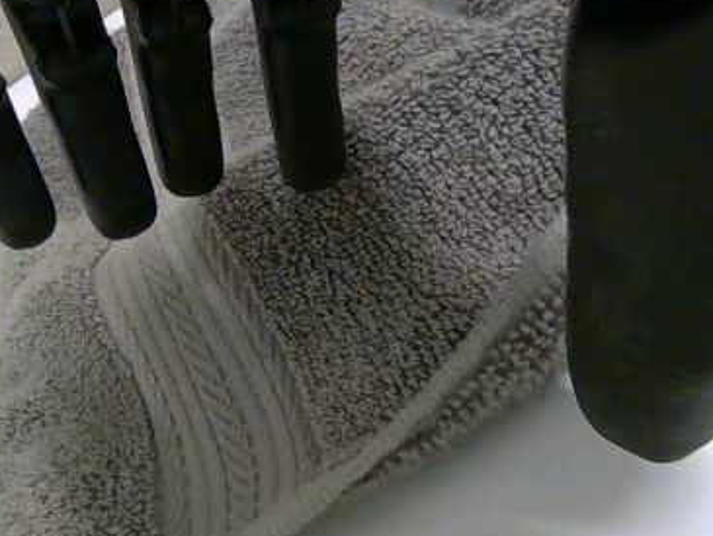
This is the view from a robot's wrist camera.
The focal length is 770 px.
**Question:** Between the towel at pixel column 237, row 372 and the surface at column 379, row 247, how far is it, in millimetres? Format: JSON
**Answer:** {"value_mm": 39}

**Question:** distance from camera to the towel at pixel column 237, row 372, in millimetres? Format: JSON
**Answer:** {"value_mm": 154}

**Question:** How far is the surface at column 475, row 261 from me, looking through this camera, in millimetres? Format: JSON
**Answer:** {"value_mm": 151}

